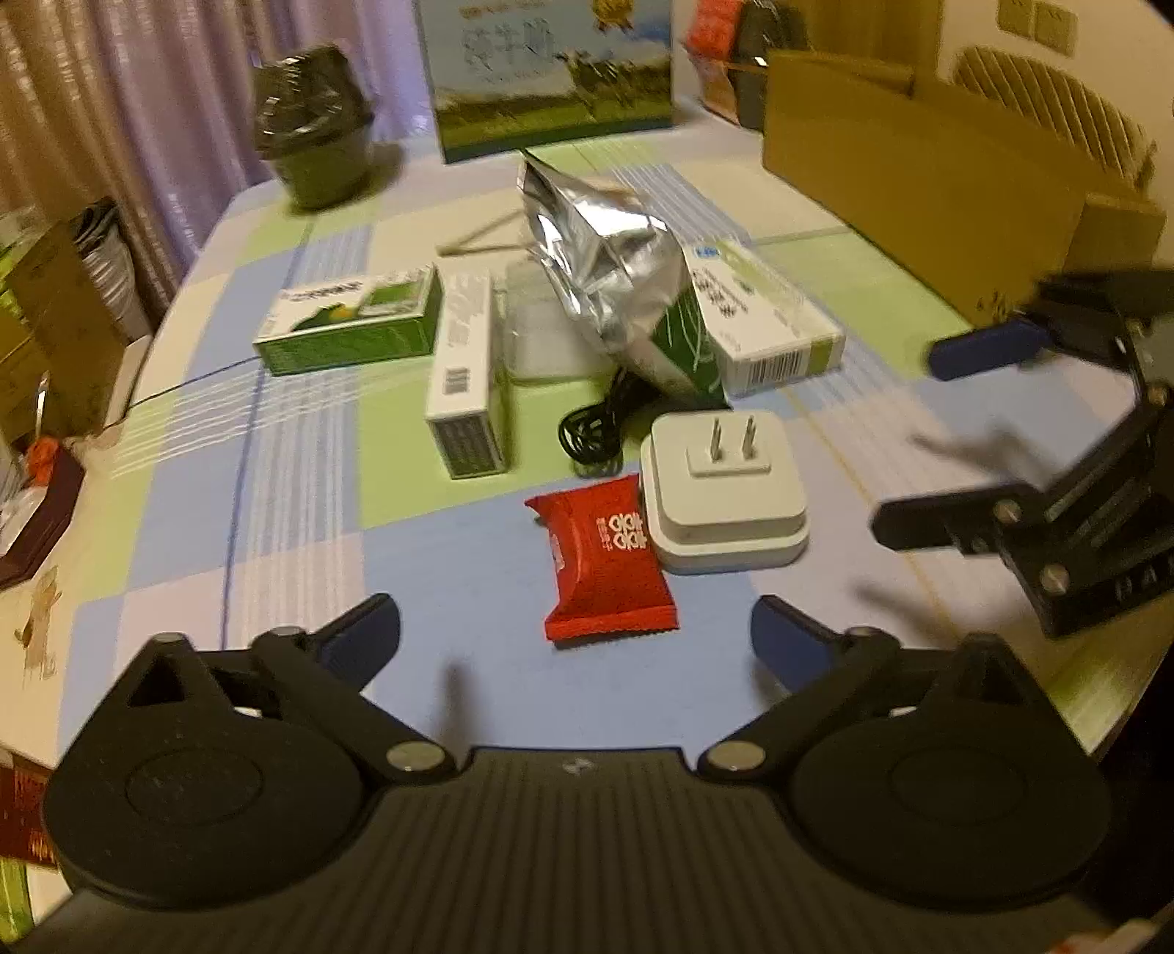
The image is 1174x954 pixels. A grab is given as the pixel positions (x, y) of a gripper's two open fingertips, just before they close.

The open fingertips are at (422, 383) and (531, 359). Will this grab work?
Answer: Yes

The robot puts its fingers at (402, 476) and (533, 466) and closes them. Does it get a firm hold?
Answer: No

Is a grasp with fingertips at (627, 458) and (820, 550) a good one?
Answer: Yes

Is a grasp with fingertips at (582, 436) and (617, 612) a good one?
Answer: No

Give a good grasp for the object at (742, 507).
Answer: [[639, 433], [696, 608]]

